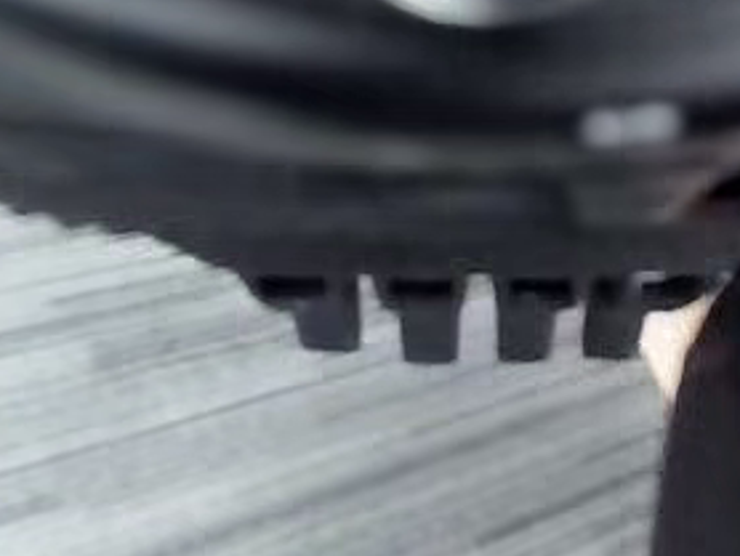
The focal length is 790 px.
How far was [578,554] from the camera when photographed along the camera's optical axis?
52.3 centimetres

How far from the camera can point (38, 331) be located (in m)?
0.527

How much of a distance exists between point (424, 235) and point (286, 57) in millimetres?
24

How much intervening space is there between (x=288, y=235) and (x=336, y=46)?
0.026 m

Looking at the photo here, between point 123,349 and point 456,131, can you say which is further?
point 123,349

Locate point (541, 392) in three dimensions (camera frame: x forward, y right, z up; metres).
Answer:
(0.569, 0.126, -0.087)

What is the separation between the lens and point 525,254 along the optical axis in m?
0.074

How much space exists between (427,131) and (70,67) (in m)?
0.023

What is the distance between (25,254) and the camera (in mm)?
546

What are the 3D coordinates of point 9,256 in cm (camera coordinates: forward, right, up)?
(54.4, -22.7, 1.0)

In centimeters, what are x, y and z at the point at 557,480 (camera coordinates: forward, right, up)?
(54.3, 13.3, -14.7)

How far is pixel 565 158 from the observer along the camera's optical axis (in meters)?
0.054

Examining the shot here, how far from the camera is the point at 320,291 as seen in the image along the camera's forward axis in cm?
11.0

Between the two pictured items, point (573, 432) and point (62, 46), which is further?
point (573, 432)

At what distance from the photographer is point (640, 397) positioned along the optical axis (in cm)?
58.4

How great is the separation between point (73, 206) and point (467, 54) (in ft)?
0.116

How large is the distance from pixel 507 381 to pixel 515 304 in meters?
0.479

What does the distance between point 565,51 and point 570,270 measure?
0.100ft

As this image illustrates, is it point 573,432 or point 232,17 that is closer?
point 232,17

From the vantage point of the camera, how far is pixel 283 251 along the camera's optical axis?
80 millimetres

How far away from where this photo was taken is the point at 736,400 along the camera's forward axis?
60 mm
